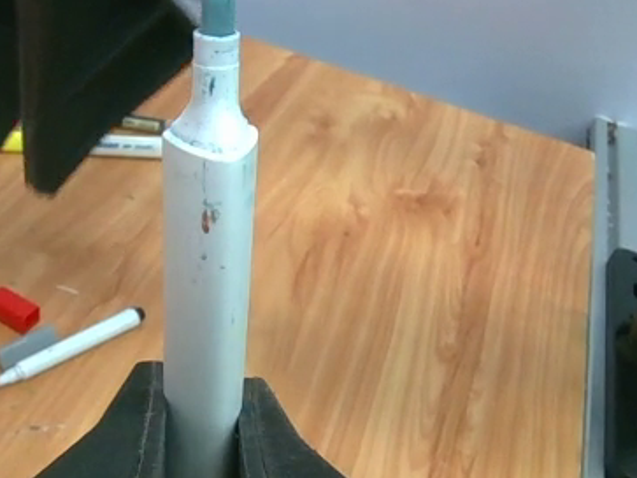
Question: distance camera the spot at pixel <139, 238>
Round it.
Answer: 43 cm.

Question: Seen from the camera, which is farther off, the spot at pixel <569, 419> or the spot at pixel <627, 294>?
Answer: The spot at pixel <627, 294>.

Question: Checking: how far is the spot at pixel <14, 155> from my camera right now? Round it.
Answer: 46 cm.

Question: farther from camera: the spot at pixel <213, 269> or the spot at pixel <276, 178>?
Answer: The spot at pixel <276, 178>.

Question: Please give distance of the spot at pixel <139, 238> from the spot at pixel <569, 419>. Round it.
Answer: 25 cm.

